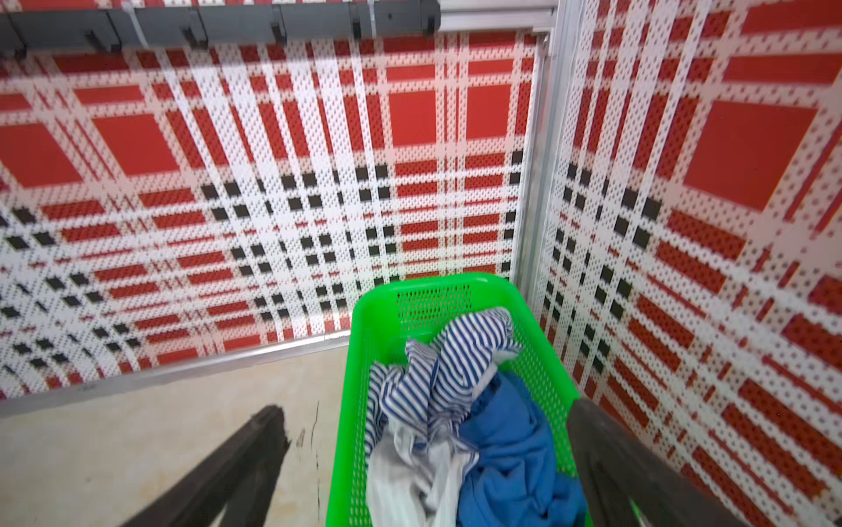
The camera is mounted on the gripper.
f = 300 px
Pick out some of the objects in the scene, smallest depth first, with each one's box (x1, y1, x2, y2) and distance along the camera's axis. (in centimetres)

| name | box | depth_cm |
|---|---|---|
| blue cloth | [457, 372, 586, 527] | 27.9 |
| white cloth | [366, 423, 471, 527] | 28.4 |
| striped cloth | [364, 307, 521, 462] | 35.4 |
| green plastic basket | [326, 274, 579, 527] | 50.1 |

